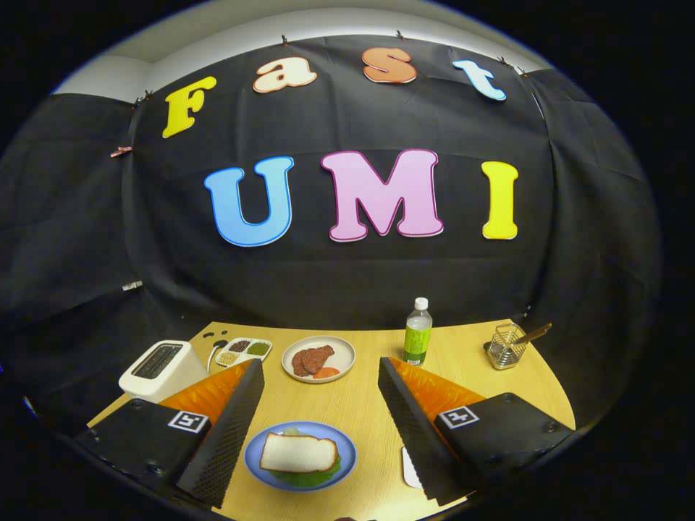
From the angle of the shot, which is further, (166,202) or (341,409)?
(166,202)

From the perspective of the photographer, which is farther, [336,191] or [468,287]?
[468,287]

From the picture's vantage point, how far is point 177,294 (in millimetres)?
823

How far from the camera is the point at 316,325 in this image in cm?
81.2

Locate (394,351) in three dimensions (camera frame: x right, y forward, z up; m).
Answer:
(0.141, 0.623, -0.294)

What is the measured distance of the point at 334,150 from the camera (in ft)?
2.119

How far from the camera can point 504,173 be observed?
629 millimetres

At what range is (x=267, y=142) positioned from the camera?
64.7 cm

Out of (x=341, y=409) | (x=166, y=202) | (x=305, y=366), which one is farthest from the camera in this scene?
(x=166, y=202)

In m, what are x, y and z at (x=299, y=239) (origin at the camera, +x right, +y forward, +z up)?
(-0.149, 0.729, 0.078)

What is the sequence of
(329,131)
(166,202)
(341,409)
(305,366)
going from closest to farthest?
(341,409) < (305,366) < (329,131) < (166,202)

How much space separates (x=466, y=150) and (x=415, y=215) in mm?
320

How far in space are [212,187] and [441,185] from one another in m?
0.756

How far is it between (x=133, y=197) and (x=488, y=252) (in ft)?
4.813

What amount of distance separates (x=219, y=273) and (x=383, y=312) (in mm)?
611

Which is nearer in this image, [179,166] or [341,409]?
[341,409]

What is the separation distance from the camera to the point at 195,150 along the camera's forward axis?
0.662 meters

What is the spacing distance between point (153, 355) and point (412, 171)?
88.2 cm

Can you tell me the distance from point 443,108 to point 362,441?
1.042 m

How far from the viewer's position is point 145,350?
0.682 m

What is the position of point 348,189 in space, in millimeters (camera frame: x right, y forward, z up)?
(7, 675, 242)

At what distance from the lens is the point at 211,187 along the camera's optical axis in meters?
0.691

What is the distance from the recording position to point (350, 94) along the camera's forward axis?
0.589 meters
